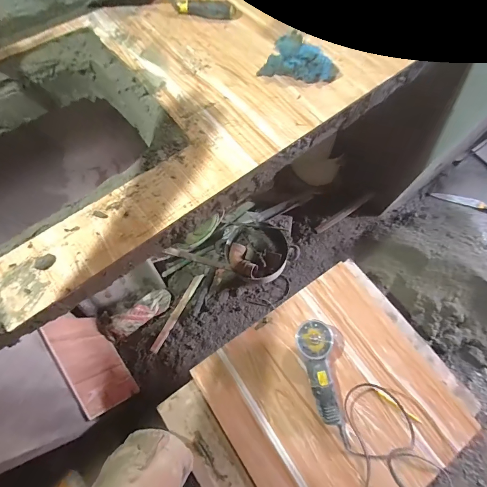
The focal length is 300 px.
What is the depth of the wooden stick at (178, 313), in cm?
135.6
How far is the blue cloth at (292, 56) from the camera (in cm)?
61.2
